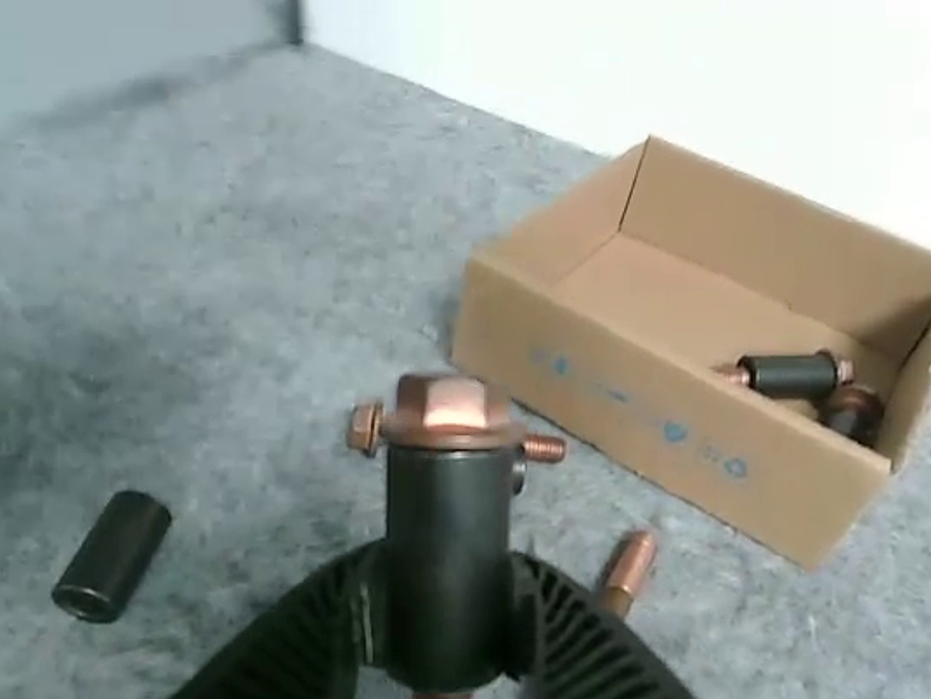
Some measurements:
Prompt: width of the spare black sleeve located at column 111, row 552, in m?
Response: roughly 0.018 m

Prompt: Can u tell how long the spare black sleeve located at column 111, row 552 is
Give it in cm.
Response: 3.7 cm end to end.

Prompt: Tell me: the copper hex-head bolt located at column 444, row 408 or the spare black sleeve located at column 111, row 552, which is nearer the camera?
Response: That's the copper hex-head bolt.

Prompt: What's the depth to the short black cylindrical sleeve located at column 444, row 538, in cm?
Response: Approximately 10.7 cm.

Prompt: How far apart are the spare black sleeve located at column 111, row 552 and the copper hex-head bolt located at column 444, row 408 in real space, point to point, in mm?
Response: It's about 149 mm.

